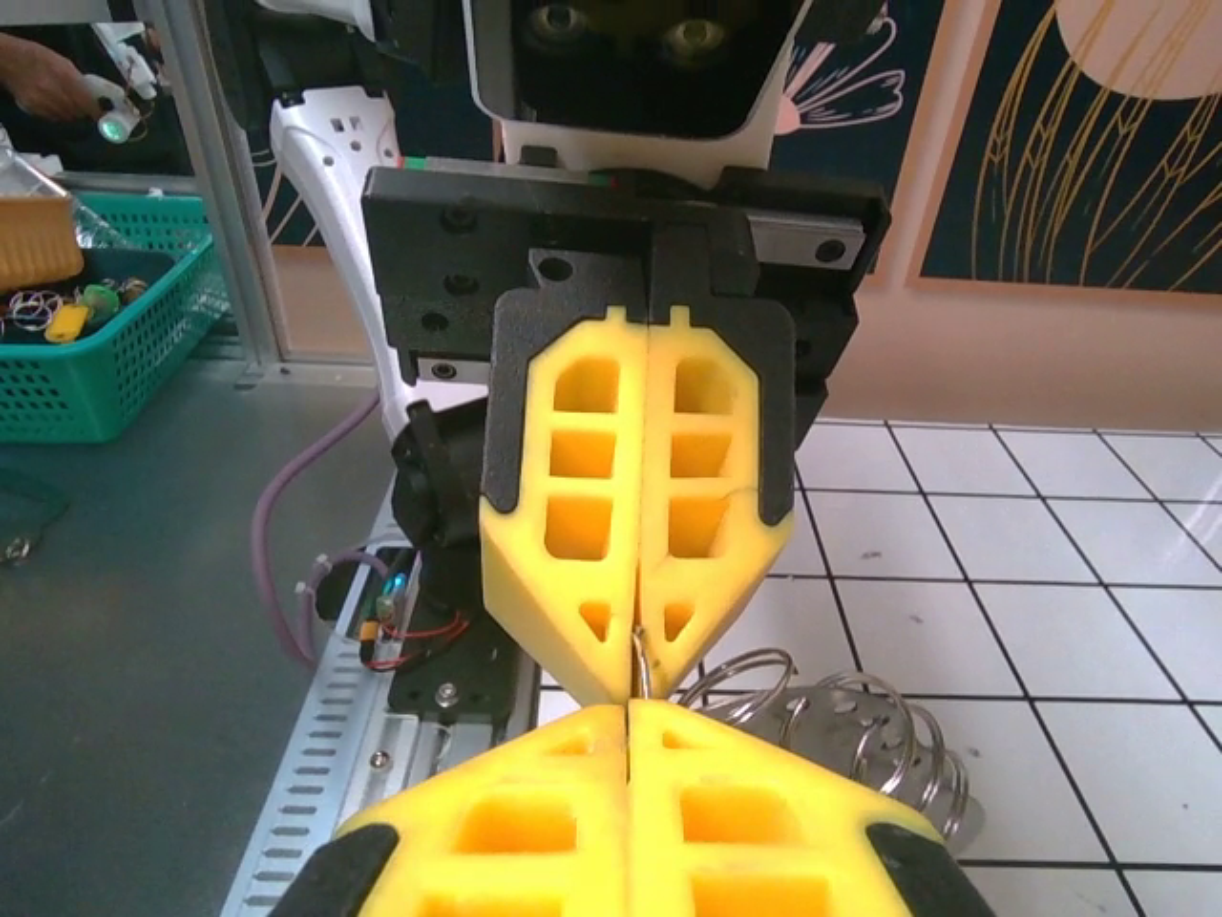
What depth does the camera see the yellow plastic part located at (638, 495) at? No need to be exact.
12cm
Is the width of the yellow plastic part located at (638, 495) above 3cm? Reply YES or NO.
YES
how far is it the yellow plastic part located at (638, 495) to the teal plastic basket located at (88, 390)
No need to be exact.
61cm
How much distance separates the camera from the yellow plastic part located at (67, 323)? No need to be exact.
57cm
